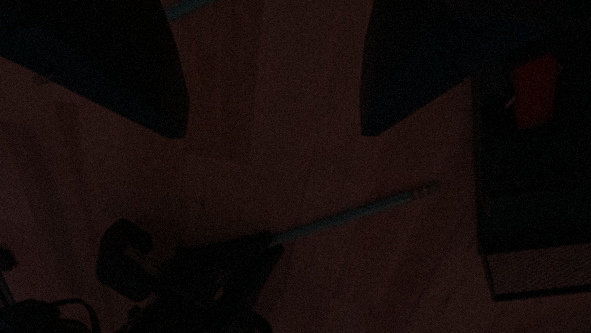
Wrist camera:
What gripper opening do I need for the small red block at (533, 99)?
2.2 cm
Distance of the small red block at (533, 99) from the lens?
26.6 cm
